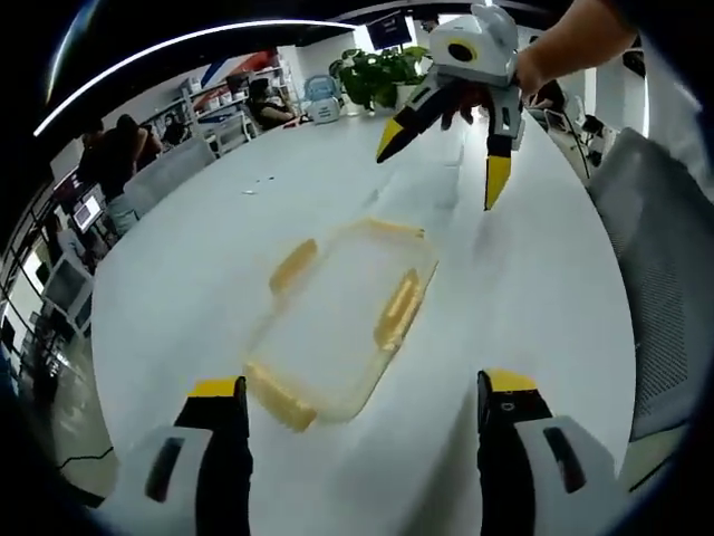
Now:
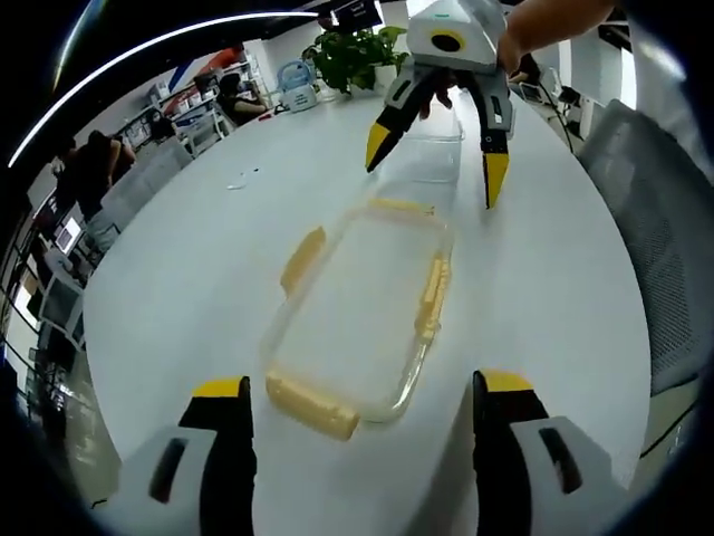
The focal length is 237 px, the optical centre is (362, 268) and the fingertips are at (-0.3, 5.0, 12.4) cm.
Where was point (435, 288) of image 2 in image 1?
[403, 305]
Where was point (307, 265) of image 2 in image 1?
[296, 273]
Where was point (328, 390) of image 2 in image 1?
[294, 385]
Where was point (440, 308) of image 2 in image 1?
[407, 325]
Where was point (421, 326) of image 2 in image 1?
[381, 339]
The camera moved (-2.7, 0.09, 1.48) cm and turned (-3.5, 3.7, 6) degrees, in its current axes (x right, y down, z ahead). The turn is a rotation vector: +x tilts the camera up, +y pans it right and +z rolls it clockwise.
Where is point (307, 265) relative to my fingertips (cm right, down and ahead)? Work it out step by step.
Match in image 1: (296, 273)
Lens distortion: small
With the camera's turn undone = (296, 273) rotated by (3.5, -3.7, -6) degrees = (279, 266)
Shift in x = 279 - 307 = -28 px
Pixels from centre = 279 - 362 = -83 px
Depth = (focal length × move right - pixels from centre × move ahead) / shift = (237 × (-2.7) - (-83) × 1.48) / (-28) = (-639.9 - (-122.84)) / (-28) = -517.06 / (-28) = 18.5 cm
Right of the camera = (x - centre x) × depth / focal length = (307 - 362) × 18.5 / 237 = -4.3 cm
Down from the camera = (y - centre y) × depth / focal length = (265 - 268) × 18.5 / 237 = -0.2 cm
Offset = (right, down, depth) - fingertips = (-4.3, -0.2, 18.5) - (-0.3, 5.0, 12.4) = (-4.0, -5.2, 6.1) cm
Is that point where the fingertips would close? no
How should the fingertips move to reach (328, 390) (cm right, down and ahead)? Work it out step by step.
Match in image 1: (294, 385)
Lens distortion: too large to triangulate
Depth ≈ 13.6 cm
Right of the camera ≈ -2.1 cm
Down from the camera ≈ 7.8 cm
Offset = (right, down, depth) - fingertips = (-2.1, 7.8, 13.6) - (-0.3, 5.0, 12.4) = (-1.8, 2.8, 1.2) cm
Is that point where the fingertips would close? no
